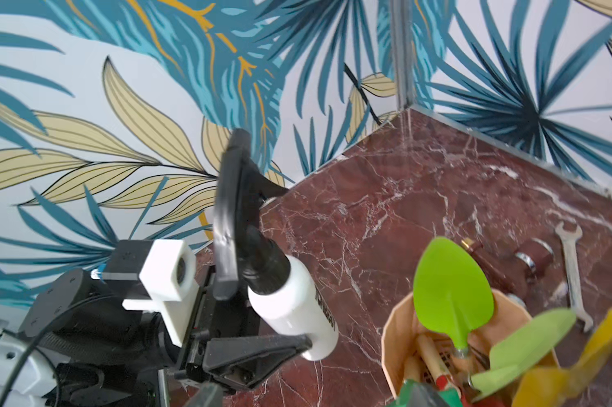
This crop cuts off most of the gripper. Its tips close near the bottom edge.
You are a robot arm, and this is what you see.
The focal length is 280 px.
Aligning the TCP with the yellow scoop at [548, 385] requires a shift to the right.
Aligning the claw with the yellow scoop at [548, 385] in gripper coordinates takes 13.3 cm right and 5.1 cm down.
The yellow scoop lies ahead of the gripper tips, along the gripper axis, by 4.5 cm.
